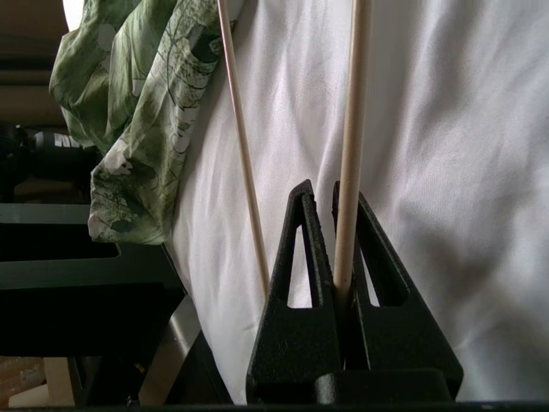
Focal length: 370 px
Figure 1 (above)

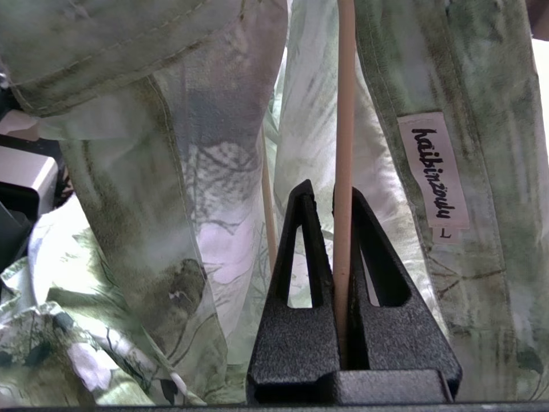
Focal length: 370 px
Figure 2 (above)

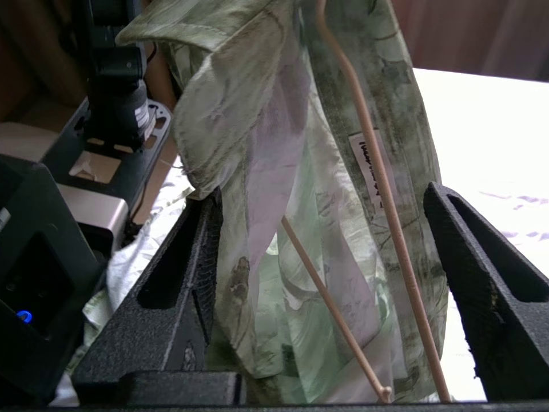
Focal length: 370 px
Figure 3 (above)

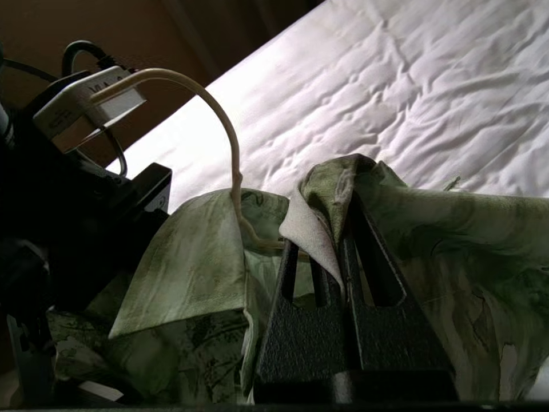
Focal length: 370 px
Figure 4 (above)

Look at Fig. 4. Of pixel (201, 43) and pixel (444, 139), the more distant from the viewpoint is pixel (201, 43).
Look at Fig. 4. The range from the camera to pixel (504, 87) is 0.563m.
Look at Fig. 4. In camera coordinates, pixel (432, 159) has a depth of 0.547m.
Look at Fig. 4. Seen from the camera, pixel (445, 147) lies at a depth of 0.548m.
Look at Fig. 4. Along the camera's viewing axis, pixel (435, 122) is 0.580m out.
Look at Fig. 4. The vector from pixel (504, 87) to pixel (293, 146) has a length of 0.360m.
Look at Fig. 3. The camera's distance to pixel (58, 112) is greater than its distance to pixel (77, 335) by 1.393m.
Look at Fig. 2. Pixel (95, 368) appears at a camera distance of 0.322m.
